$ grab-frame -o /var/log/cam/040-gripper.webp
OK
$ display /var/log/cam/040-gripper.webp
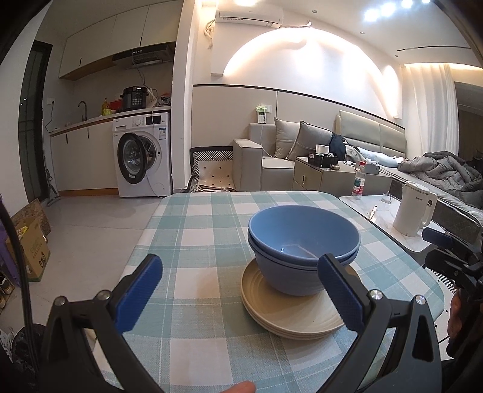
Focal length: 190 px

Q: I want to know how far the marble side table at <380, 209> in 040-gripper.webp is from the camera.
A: 839 millimetres
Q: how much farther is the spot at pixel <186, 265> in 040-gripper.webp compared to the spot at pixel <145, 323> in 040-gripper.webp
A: 136 millimetres
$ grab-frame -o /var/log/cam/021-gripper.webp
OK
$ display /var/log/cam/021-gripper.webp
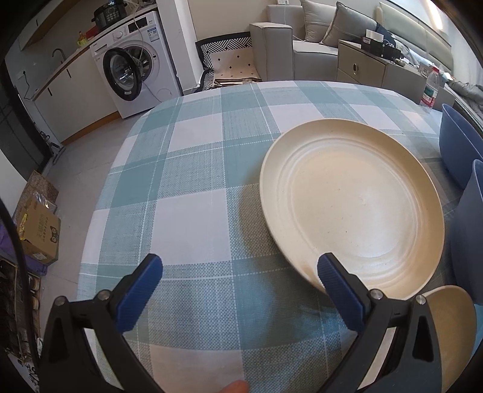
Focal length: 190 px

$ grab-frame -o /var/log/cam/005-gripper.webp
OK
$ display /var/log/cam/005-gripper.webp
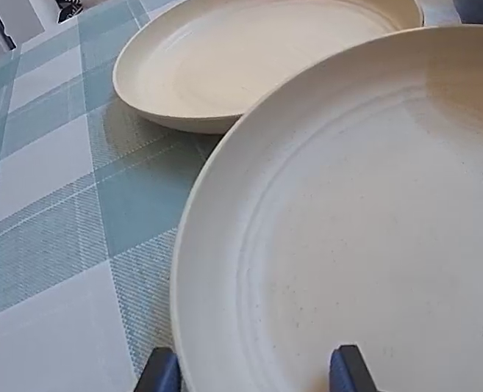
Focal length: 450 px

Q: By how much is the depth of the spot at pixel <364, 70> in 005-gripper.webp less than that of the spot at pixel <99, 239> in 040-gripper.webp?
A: 870 millimetres
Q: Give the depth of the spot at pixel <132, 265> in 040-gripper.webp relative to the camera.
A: 312 millimetres
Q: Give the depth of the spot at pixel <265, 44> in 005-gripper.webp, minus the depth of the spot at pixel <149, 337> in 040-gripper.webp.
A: 123 millimetres
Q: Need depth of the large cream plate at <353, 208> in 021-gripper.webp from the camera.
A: 151 millimetres
